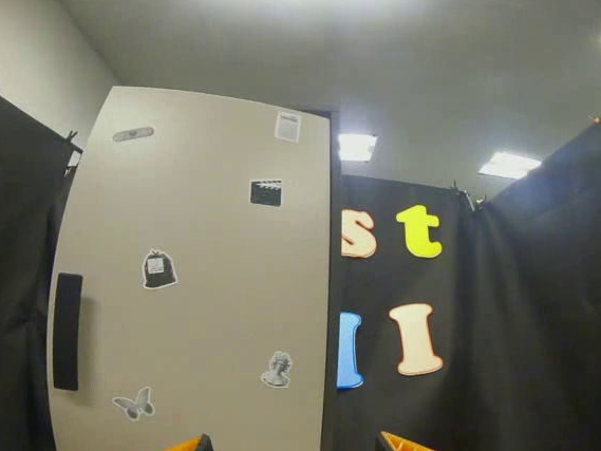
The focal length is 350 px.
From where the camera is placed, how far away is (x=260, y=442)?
323mm

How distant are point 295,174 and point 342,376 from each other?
85.0 cm

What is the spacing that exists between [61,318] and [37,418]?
94.0 centimetres

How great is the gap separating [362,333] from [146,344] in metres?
0.911

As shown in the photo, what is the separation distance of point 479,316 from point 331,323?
0.927 metres

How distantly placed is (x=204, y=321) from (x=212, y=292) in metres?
0.040

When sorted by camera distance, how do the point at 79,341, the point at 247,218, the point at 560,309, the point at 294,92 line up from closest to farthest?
the point at 79,341
the point at 247,218
the point at 560,309
the point at 294,92

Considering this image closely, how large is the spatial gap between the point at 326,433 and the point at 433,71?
2688 millimetres

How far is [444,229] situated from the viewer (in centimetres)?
140.7

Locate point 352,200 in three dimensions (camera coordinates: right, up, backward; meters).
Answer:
(0.222, 0.128, -1.458)

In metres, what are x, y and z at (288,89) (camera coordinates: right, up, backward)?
(-0.090, 1.342, -2.715)

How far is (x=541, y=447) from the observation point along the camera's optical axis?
1.896ft

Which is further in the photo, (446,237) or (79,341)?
(446,237)

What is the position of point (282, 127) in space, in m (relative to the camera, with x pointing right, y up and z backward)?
(-0.026, 0.169, -0.493)

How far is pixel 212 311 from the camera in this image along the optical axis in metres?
0.364

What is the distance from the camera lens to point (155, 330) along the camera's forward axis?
0.336 metres

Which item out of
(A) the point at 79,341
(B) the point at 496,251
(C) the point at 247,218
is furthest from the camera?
(B) the point at 496,251

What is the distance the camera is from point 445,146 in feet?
10.168

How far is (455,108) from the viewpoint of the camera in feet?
8.399

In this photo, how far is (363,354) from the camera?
1.057m

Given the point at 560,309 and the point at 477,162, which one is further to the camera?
the point at 477,162

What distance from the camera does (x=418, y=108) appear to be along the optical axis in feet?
8.749

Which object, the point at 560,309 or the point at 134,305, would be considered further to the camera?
the point at 560,309
